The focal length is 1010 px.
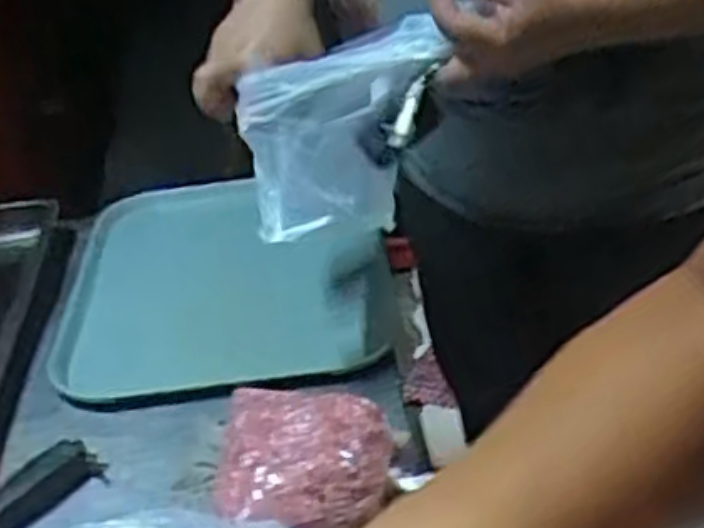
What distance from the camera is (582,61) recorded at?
0.78m

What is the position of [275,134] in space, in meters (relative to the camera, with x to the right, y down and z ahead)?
(-0.064, -0.108, 0.843)

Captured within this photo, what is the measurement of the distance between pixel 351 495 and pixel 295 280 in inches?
32.91

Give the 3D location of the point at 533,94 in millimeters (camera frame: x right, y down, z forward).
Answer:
(145, -135, 802)

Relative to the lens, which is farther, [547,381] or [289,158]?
[289,158]

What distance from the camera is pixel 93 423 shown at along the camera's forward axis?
914 millimetres

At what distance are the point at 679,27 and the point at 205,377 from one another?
3.230 feet

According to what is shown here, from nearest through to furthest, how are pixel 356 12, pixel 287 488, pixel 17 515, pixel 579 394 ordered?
pixel 579 394 < pixel 287 488 < pixel 17 515 < pixel 356 12

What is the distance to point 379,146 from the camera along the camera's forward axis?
801 mm

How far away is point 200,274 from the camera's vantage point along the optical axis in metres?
1.44

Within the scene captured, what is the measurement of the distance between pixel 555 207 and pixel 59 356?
787mm

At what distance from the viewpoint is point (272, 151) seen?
2.775 ft

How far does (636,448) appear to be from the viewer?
1.104ft

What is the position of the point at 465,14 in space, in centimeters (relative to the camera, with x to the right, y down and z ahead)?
(8.7, -19.1, 77.2)

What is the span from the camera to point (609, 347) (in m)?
0.38

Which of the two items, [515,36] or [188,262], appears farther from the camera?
[188,262]

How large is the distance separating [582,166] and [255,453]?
0.36 m

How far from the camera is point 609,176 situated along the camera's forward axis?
855 mm

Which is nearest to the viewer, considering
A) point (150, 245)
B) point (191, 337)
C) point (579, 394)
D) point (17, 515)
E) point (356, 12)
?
point (579, 394)

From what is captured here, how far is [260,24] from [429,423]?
3.735 ft

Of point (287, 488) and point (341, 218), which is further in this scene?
point (341, 218)

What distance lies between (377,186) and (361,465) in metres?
0.23

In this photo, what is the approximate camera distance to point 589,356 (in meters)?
0.38
